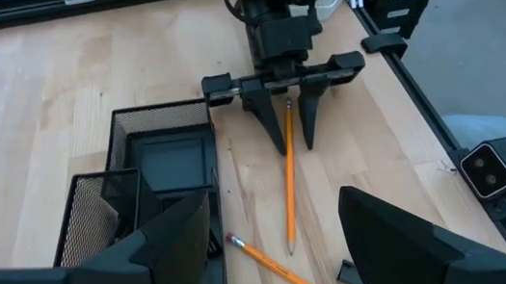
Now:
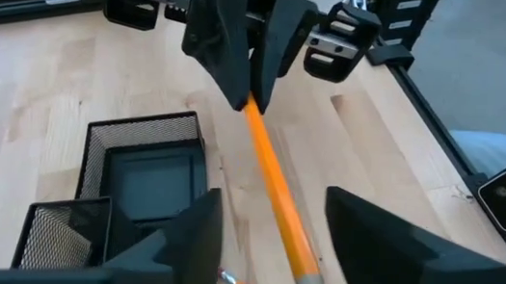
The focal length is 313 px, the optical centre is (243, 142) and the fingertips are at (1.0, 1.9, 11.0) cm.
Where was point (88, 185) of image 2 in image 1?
[114, 164]
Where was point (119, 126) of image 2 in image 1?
[139, 113]
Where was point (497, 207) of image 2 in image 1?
[476, 177]
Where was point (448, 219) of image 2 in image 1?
[433, 190]
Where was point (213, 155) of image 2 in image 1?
[222, 138]
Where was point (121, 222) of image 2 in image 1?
[146, 193]
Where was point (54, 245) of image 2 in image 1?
[92, 210]
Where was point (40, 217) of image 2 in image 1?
[81, 186]
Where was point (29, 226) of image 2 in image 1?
[73, 193]
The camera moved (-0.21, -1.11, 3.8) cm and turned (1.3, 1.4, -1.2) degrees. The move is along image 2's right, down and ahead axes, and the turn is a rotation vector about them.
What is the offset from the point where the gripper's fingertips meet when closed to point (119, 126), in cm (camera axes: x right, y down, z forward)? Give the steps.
In image 1: (139, 113)
Lens distortion: small
Corrected for the turn = (139, 113) rotated by (-1.3, -1.4, 1.2) degrees = (131, 118)
Shift in x = 131 - 119 = 12 px
Pixels from centre = 131 - 243 = -112 px
Depth = (focal length · move right - pixels from centre · move ahead) / shift = (313 · (-0.21) - (-112) · 3.8) / 12 = (-65.73 - (-425.6)) / 12 = 359.87 / 12 = 30.0 cm
Right of the camera = (x - centre x) · depth / focal length = (119 - 243) · 30.0 / 313 = -11.9 cm
Down from the camera = (y - centre y) · depth / focal length = (126 - 142) · 30.0 / 313 = -1.5 cm
From the fingertips = (right, down, depth) - fingertips = (-11.9, -1.5, 30.0) - (1.0, 1.9, 11.0) = (-12.9, -3.4, 19.0) cm
If I closed now, would that point be between the fingertips? no
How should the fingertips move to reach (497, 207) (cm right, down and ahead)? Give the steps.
In image 1: (476, 177)
Lens distortion: small
Corrected for the turn = (476, 177) rotated by (-1.3, -1.4, 1.2) degrees = (464, 188)
Shift in x = 464 - 497 = -33 px
Pixels from centre = 464 - 243 = 221 px
Depth = (focal length · move right - pixels from centre · move ahead) / shift = (313 · (-0.21) - 221 · 3.8) / (-33) = (-65.73 - 839.8) / (-33) = -905.53 / (-33) = 27.4 cm
Right of the camera ≈ 22.6 cm
Down from the camera ≈ 5.8 cm
From the fingertips = (right, down, depth) - fingertips = (22.6, 5.8, 27.4) - (1.0, 1.9, 11.0) = (21.6, 3.9, 16.4) cm
If I closed now, would that point be between the fingertips? no
